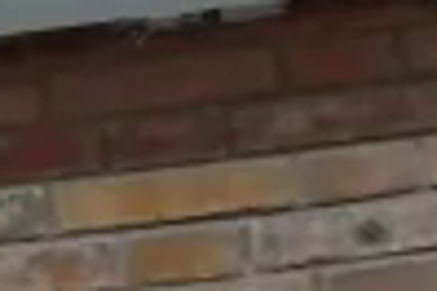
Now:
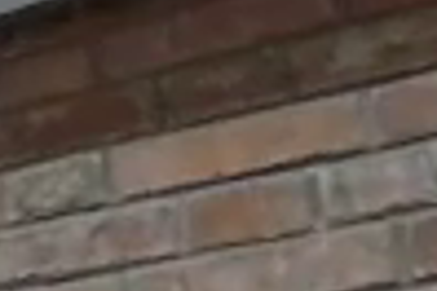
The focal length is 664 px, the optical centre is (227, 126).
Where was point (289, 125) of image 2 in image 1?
[226, 179]
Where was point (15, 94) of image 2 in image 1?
out of view
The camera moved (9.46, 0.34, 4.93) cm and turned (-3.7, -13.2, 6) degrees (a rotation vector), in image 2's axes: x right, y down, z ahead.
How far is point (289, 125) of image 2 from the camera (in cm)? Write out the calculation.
Match in image 1: (226, 179)
Lens distortion: small
Without the rotation = (226, 179) rotated by (3.7, 13.2, -6) degrees = (385, 128)
Parallax in x = 385 - 289 = 96 px
Pixels from centre = 385 - 227 = 158 px
Depth = (focal length · move right - pixels from centre · move ahead) / parallax = (664 · 9.46 - 158 · 4.93) / 96 = (6281.44 - 778.94) / 96 = 5502.5 / 96 = 57.3 cm
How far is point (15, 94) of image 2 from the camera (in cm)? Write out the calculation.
Match in image 1: out of view, so can't triangulate
Depth ≈ 66.4 cm
